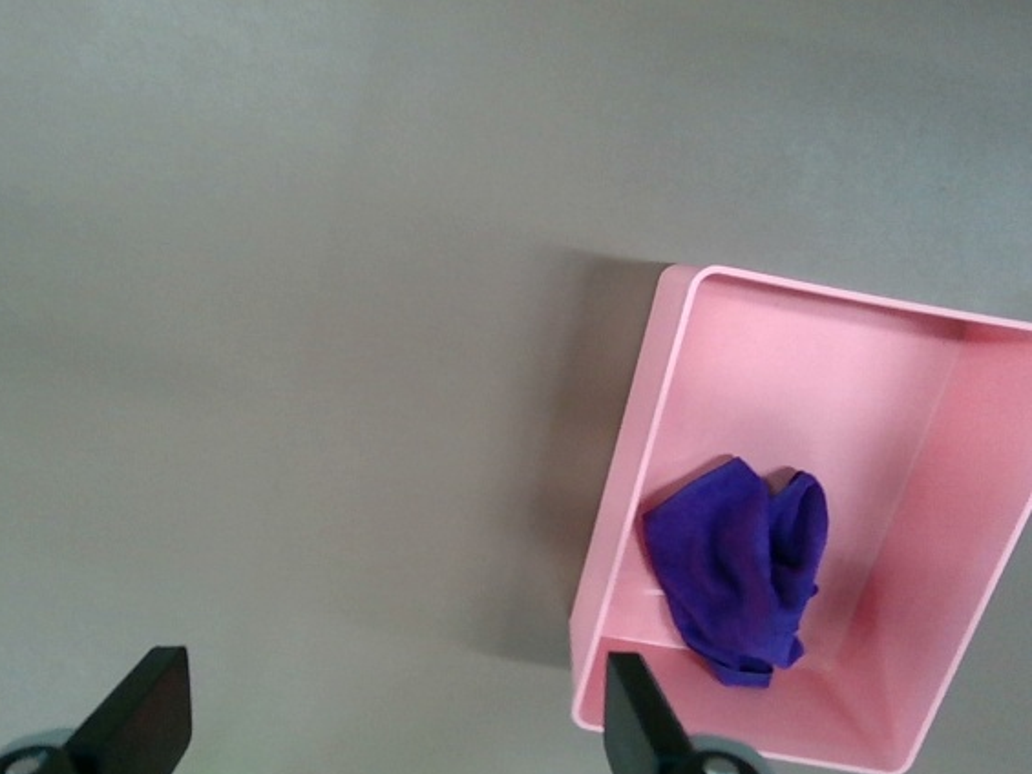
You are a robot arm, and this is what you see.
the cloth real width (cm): 12.0
